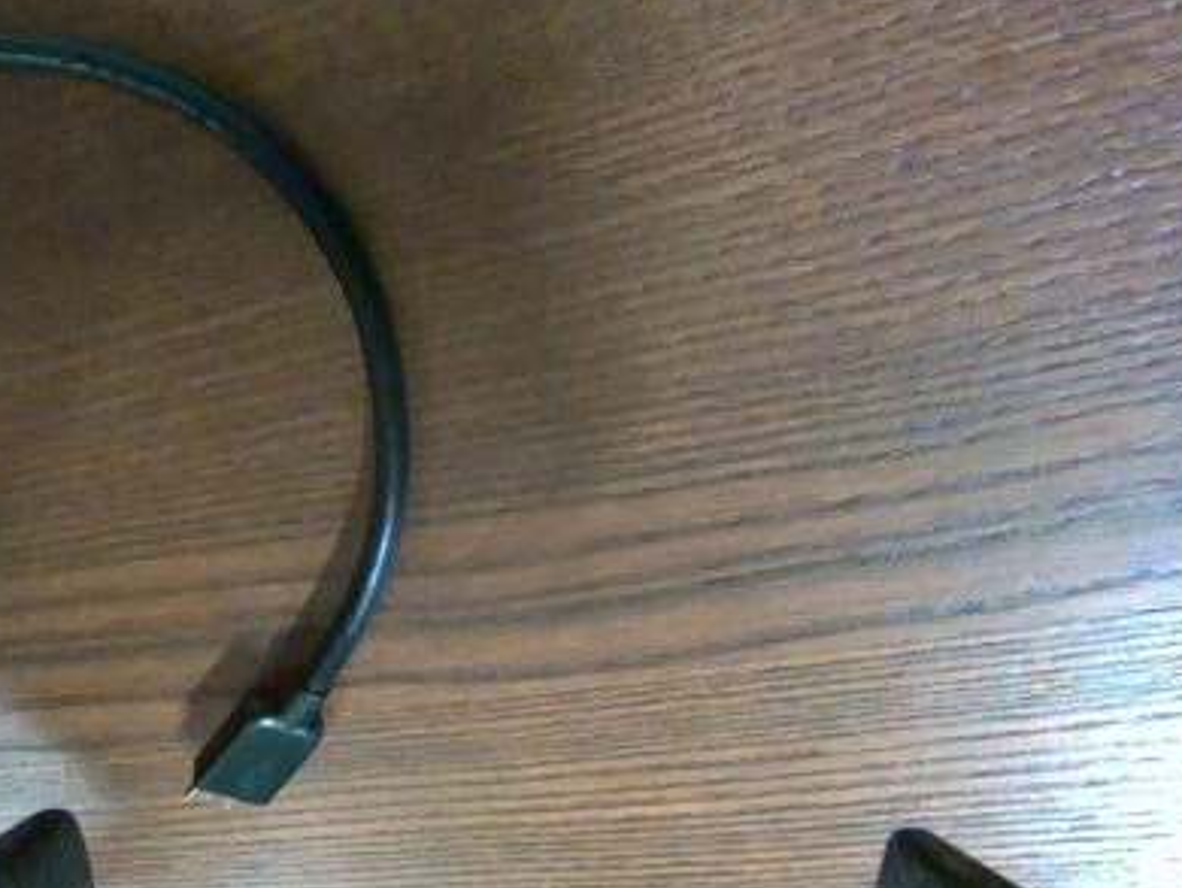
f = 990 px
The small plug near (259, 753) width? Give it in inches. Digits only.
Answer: 0.6
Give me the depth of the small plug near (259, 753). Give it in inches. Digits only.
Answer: 7.0
